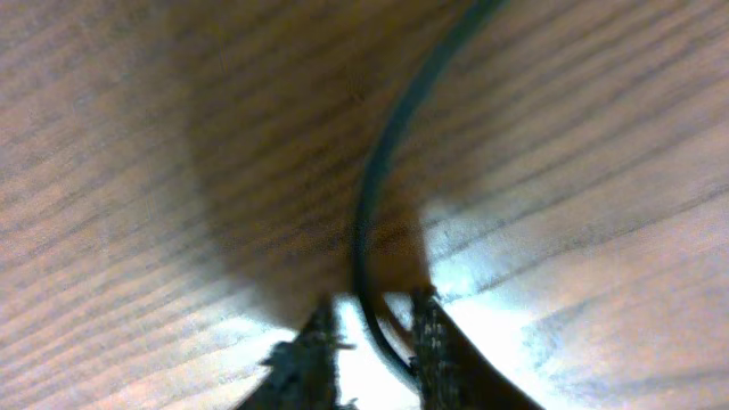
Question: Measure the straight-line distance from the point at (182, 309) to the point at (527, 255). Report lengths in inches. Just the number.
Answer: 3.5

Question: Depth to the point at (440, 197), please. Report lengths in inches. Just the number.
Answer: 3.4

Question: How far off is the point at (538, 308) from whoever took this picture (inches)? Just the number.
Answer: 3.9

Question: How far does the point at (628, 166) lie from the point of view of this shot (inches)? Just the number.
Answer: 3.4

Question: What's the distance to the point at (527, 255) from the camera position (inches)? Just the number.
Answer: 3.7

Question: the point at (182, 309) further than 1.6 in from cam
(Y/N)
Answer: Y

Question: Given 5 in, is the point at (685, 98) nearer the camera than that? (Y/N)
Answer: Y

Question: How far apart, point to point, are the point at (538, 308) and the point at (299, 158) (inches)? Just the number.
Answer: 2.9

